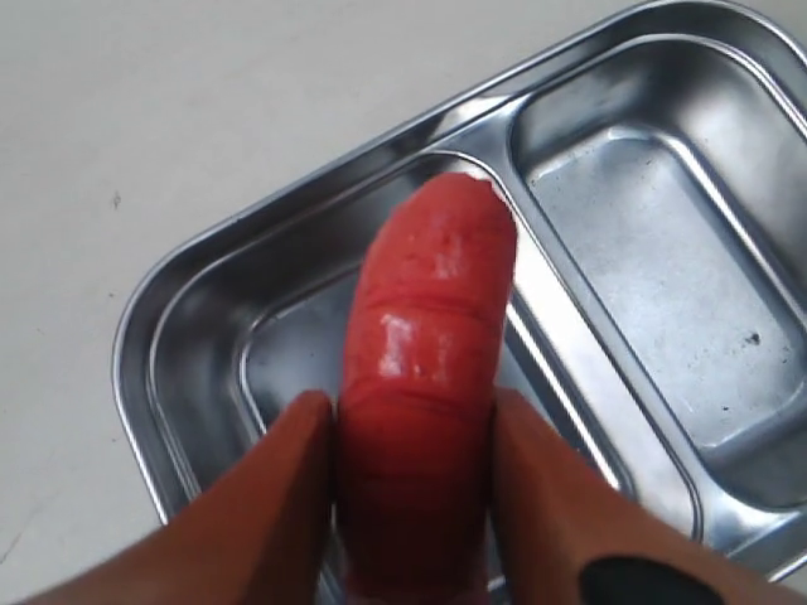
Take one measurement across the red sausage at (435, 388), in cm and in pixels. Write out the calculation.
Physical size ≈ 2.7 cm
Opposite edges: (344, 381), (494, 393)
Size in the image = √((494 - 344)² + (393 - 381)²) = 150 px
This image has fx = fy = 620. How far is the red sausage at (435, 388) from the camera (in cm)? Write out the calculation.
Depth = focal length · physical size / size in the image = 620 · 2.7 / 150 = 11.2 cm
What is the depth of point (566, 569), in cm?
7.4
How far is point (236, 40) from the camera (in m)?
0.26
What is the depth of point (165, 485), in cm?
16.1
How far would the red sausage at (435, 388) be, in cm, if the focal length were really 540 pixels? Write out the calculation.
Depth = focal length · physical size / size in the image = 540 · 2.7 / 150 = 9.7 cm
